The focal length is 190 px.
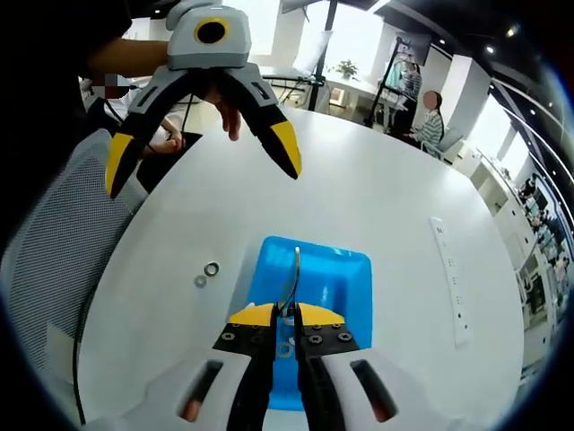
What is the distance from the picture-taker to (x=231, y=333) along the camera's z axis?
71mm

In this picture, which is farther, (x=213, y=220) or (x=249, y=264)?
(x=213, y=220)

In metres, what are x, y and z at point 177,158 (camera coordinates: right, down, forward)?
(-0.495, -0.272, 0.710)

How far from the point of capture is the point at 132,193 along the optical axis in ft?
0.800

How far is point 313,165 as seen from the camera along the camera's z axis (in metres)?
0.389

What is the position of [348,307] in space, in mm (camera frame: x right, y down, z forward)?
(71, 105, 201)

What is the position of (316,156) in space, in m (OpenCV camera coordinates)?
(0.064, -0.144, 0.416)

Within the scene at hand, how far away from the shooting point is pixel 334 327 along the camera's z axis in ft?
0.261

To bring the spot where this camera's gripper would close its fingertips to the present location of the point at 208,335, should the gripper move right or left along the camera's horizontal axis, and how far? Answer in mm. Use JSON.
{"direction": "left", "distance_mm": 91}

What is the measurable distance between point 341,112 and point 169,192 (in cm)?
312.3

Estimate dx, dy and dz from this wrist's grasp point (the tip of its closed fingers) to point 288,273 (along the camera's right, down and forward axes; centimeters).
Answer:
(-0.4, 0.5, 10.2)

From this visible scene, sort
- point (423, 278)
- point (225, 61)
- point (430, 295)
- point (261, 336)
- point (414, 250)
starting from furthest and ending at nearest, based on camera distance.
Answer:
point (414, 250) > point (423, 278) > point (430, 295) > point (225, 61) > point (261, 336)

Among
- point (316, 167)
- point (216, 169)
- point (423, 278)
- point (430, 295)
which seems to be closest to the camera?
point (430, 295)

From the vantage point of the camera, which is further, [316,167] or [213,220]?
[316,167]

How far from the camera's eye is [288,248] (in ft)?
0.659

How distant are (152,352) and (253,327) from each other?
0.178 metres

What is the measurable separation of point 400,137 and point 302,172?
80.53 inches

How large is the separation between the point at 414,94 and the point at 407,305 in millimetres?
2218

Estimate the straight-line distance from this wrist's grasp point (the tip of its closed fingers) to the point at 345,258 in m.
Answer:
0.101

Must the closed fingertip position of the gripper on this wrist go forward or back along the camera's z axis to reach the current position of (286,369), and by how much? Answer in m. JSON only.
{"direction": "forward", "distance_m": 0.029}

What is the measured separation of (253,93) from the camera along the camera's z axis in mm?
138

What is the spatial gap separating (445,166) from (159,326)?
105.1 cm

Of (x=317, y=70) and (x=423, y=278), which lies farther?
(x=317, y=70)

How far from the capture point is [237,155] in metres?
0.374

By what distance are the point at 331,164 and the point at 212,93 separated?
0.994 ft

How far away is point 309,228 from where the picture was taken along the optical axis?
28.2 centimetres

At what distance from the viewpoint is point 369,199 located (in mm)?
350
